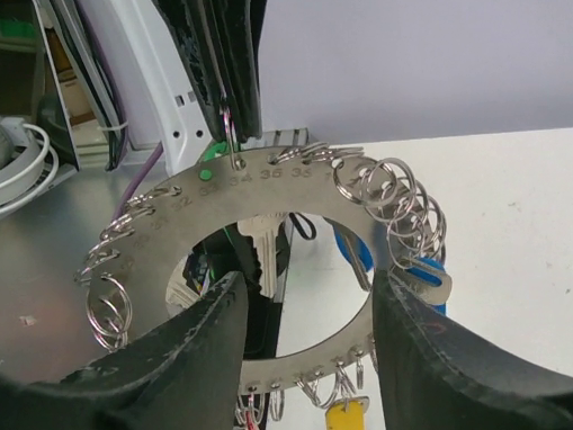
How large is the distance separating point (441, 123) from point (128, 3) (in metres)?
0.480

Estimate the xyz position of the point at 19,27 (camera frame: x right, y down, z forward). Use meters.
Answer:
(-0.371, -0.261, 0.698)

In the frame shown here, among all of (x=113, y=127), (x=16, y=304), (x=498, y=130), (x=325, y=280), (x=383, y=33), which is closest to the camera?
(x=325, y=280)

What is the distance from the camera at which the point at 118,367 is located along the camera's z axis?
0.255 feet

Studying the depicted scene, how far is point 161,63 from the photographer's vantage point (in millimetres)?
404

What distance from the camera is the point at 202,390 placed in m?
0.086

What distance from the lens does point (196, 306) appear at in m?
0.110

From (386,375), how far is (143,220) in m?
0.097

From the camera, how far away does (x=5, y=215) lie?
66.1 cm

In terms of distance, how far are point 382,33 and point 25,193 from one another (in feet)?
1.731

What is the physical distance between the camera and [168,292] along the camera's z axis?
0.573ft

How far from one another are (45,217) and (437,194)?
0.520 m

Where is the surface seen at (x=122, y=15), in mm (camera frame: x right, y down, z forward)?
(-128, -157, 389)

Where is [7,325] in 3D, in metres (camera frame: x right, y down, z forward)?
(-0.297, 0.118, 0.530)

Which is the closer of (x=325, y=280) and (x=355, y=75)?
(x=325, y=280)

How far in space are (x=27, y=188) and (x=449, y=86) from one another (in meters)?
0.601

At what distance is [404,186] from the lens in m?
0.172

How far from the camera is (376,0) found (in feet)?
2.023

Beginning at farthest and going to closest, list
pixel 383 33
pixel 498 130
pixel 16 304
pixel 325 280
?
pixel 498 130 > pixel 383 33 > pixel 16 304 > pixel 325 280

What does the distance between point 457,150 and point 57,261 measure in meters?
0.528

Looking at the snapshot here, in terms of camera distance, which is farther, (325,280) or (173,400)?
(325,280)

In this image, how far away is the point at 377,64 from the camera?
670mm
